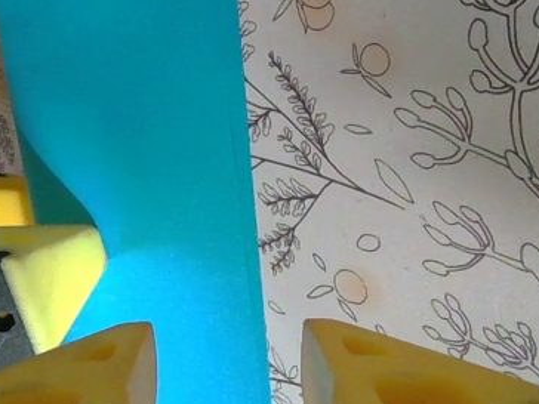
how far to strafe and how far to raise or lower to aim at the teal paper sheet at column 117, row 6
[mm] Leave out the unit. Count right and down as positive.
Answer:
-30, -34
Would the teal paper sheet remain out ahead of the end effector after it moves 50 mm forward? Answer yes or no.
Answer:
yes
